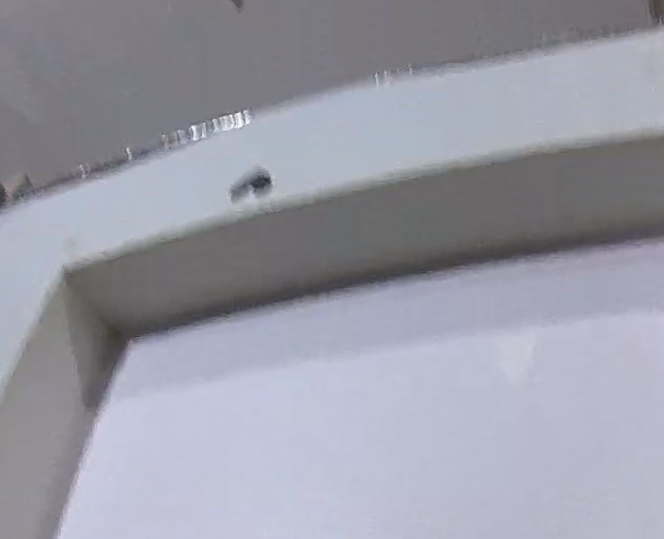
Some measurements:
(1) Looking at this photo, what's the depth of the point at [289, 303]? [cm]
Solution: Depth: 36.9 cm.
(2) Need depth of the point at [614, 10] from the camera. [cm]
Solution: It's 105.4 cm away.
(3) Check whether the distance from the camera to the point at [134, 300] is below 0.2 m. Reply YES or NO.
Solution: NO.
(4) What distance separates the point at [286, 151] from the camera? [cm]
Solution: About 49.4 cm from the camera.
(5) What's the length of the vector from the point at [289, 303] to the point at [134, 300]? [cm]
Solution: That's roughly 8.2 cm.
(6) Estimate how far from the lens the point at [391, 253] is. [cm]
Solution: Its depth is about 35.3 cm.
